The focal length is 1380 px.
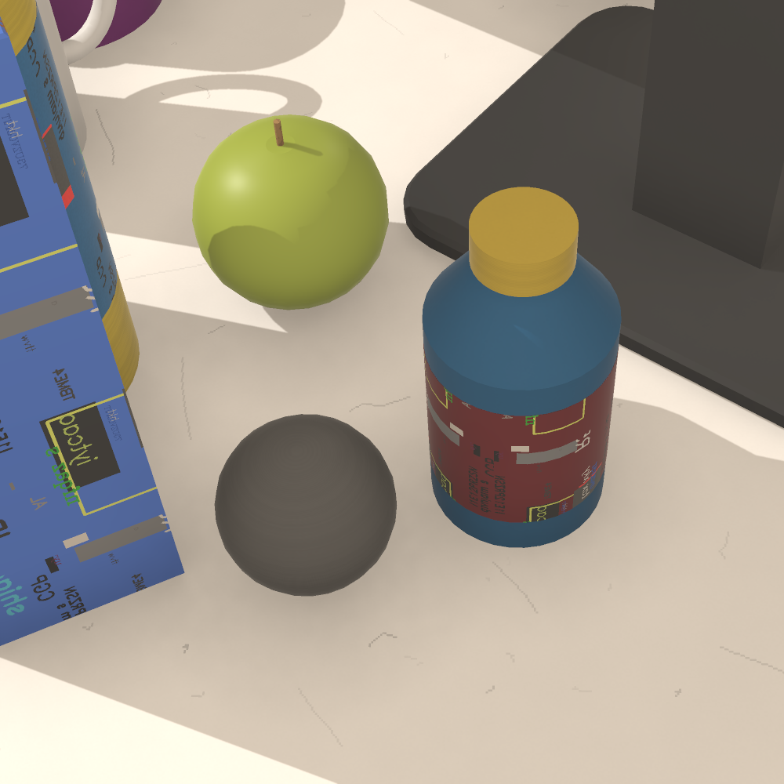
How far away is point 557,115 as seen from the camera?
571 millimetres

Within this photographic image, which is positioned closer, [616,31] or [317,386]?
[317,386]

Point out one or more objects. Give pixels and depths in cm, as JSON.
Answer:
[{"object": "bottle", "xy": [520, 374], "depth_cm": 38.8}]

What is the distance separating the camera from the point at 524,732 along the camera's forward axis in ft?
1.352

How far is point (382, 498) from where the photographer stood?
41.9cm

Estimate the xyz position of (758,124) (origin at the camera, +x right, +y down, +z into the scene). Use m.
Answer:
(0.123, -0.090, 0.466)

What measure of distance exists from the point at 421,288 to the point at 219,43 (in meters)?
0.181

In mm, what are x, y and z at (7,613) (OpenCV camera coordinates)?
(-119, 69, 429)

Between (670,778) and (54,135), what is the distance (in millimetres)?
263

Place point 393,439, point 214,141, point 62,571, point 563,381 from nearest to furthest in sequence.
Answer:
point 563,381, point 62,571, point 393,439, point 214,141

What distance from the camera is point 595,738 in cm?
41.0

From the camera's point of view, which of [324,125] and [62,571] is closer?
[62,571]

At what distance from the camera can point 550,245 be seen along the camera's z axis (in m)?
0.373

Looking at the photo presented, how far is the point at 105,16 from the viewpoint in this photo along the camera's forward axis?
58.9cm

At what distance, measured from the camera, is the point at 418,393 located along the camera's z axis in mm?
496

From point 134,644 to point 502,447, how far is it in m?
0.133

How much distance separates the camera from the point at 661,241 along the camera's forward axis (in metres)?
0.522

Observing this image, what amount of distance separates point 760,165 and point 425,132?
15.8cm
